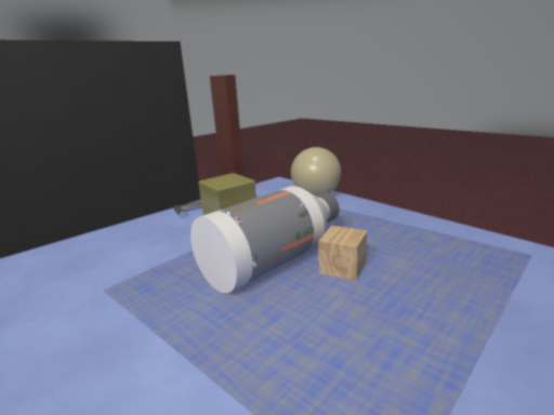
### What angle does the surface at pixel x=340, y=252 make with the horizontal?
90°

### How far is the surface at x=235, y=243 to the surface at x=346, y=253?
91mm

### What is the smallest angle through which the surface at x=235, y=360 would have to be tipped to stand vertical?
90°

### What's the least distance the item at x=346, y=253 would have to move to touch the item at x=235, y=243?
5mm

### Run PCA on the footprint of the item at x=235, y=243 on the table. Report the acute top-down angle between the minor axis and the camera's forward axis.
43°

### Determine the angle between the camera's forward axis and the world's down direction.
69°

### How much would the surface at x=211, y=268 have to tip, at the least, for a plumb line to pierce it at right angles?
90°

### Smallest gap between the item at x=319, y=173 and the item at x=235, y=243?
81mm

